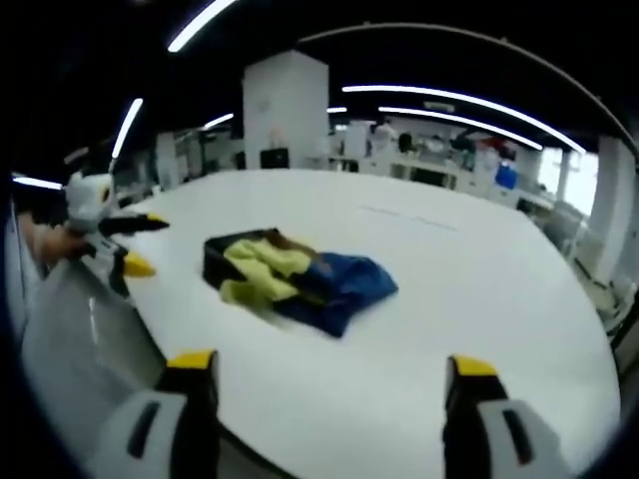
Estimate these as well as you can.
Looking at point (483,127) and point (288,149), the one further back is point (483,127).
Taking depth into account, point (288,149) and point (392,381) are 2.94 m apart.
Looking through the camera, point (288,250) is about 0.26 m away.
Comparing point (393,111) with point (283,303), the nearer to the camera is point (283,303).
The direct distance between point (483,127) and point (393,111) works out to 2.78 m.
